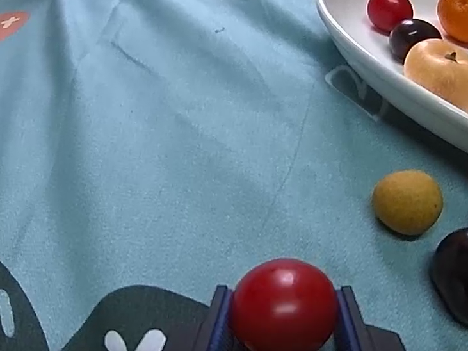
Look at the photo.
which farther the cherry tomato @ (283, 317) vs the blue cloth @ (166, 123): The blue cloth
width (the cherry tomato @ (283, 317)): 3.0 cm
